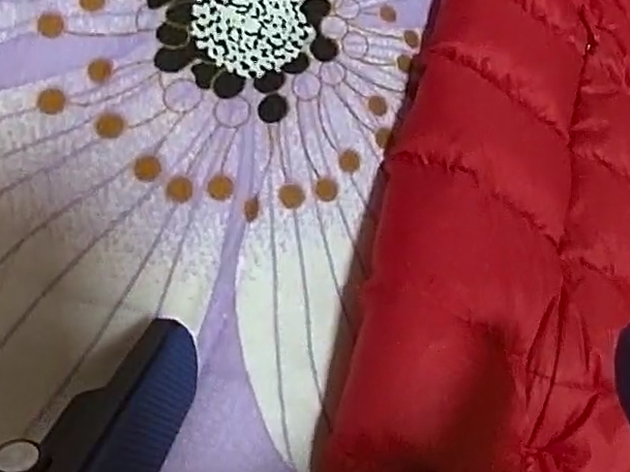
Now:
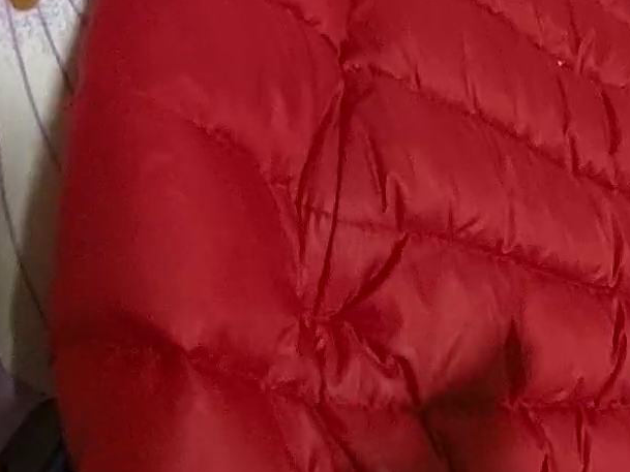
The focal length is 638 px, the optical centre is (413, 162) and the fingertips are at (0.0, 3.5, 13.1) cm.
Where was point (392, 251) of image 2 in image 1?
[588, 404]
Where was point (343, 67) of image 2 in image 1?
[561, 259]
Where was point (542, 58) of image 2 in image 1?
out of view
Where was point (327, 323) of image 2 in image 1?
[535, 454]
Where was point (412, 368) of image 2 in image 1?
out of view
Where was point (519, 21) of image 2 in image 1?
out of view
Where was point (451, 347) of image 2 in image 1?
out of view
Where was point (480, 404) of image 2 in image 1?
out of view
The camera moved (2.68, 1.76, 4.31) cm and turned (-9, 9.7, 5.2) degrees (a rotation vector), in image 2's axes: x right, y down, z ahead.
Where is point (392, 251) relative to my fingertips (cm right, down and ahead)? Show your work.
Same point in image 1: (588, 404)
Lens distortion: too large to triangulate
Estimated depth ≈ 12.5 cm
Right of the camera = (x - centre x) × depth / focal length = (392 - 413) × 12.5 / 638 = -0.4 cm
Down from the camera = (y - centre y) × depth / focal length = (251 - 162) × 12.5 / 638 = 1.7 cm
Offset = (right, down, depth) - fingertips = (-0.4, 1.7, 12.5) - (0.0, 3.5, 13.1) = (-0.4, -1.8, -0.6) cm
Between the fingers? maybe
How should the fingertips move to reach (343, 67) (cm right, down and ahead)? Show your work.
Same point in image 1: (561, 259)
Lens distortion: small
Corrected for the turn = (561, 259) rotated by (9, -9.7, -5.2) degrees = (453, 148)
Parallax in x = 453 - 343 = 110 px
Pixels from centre = 453 - 413 = 40 px
Depth = (focal length × move right - pixels from centre × move ahead) / parallax = (638 × 2.68 - 40 × 4.31) / 110 = (1709.84 - 172.4) / 110 = 1537.44 / 110 = 14.0 cm
Right of the camera = (x - centre x) × depth / focal length = (343 - 413) × 14.0 / 638 = -1.5 cm
Down from the camera = (y - centre y) × depth / focal length = (67 - 162) × 14.0 / 638 = -2.1 cm
Offset = (right, down, depth) - fingertips = (-1.5, -2.1, 14.0) - (0.0, 3.5, 13.1) = (-1.5, -5.6, 0.9) cm
Between the fingers? no
